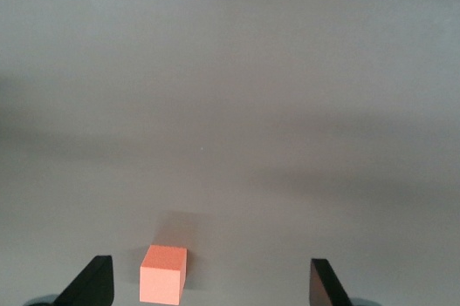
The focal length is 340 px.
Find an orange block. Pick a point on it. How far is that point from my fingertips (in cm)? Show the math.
Where the fingertips would meet: pixel (214, 264), depth ~ 16.4 cm
Orange block: pixel (163, 264), depth ~ 50.7 cm
Forward = object depth - fingertip depth = 50.7 - 16.4 = 34.3 cm
Right of the fingertips ~ -10.0 cm
Down from the fingertips ~ 12.6 cm
Straight-line distance = sqrt(forward**2 + right**2 + down**2) = sqrt(34.3**2 + (-10.0)**2 + 12.6**2) = 37.9 cm
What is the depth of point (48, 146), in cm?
50.2
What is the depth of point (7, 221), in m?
0.54
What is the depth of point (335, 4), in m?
0.44
